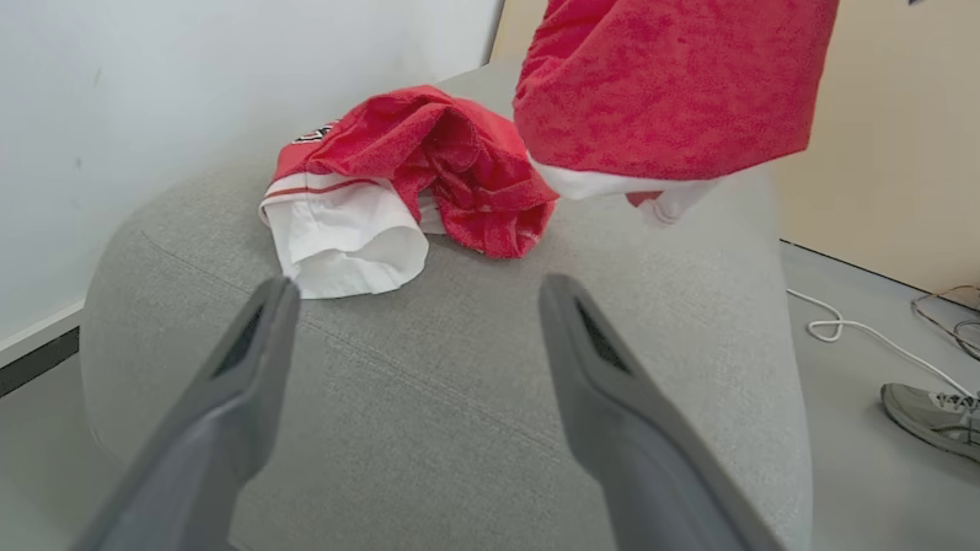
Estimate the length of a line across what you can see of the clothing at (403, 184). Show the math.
Real size ≈ 12.0 cm
Edges: (380, 95), (424, 262)
Size in the image = √((424 − 380)² + (262 − 95)²) = 173 px
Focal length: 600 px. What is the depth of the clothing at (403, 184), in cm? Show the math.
Depth = focal length × real size ÷ size in the image = 600 × 12.0 ÷ 173 = 41.6 cm
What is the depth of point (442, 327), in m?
0.401
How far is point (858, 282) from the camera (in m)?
1.418
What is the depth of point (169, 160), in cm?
77.6
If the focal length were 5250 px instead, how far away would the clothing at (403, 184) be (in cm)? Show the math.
Depth = focal length × real size ÷ size in the image = 5250 × 12.0 ÷ 173 = 364.2 cm
